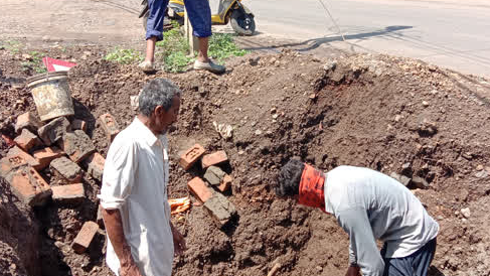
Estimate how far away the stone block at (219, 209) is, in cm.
424.2
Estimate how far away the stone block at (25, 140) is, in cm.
455.1
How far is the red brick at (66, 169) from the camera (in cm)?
439.5
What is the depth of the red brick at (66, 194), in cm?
418.4
